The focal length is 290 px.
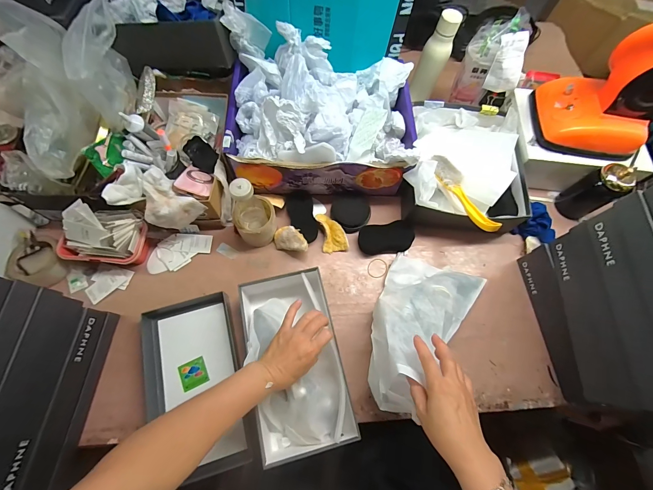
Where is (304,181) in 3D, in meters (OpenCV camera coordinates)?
(-0.050, -0.143, 0.662)

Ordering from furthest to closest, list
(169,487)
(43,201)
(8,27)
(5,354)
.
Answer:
(43,201), (8,27), (5,354), (169,487)

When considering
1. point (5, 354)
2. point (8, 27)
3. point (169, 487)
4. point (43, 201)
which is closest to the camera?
point (169, 487)

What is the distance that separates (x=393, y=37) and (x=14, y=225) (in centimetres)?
89.4

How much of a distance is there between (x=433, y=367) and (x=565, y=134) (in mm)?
613

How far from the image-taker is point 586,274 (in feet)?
1.636

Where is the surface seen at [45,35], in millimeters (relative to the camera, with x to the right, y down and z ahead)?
(-495, -370, 515)

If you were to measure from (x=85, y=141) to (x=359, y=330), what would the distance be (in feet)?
2.235

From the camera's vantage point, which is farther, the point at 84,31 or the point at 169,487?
the point at 84,31

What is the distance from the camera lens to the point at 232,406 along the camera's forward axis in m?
0.374

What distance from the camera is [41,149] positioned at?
21.26 inches

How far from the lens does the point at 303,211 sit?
69.8cm

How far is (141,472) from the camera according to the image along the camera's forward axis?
0.912ft

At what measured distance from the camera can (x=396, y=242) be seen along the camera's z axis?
0.677 meters

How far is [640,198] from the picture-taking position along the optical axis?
42.2 cm

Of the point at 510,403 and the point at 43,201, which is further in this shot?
the point at 43,201

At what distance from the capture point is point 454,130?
29.91 inches

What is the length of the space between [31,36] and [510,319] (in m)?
1.020

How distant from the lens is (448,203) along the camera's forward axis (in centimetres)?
67.6

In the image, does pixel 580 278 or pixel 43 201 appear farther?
pixel 43 201

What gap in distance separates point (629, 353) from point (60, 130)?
3.279 feet

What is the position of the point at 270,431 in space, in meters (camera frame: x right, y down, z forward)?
(-0.101, 0.335, 0.527)

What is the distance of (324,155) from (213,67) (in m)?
0.358
